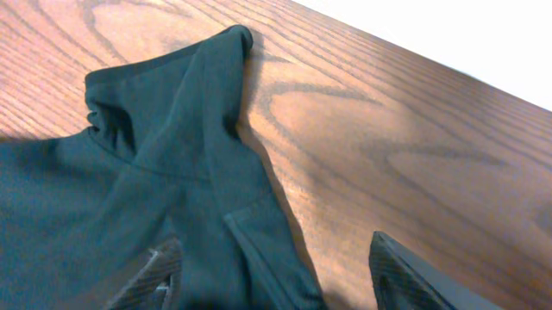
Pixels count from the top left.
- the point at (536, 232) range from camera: 8.4in
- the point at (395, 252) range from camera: 3.1in
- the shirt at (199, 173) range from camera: 8.9in
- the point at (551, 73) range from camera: 8.1in
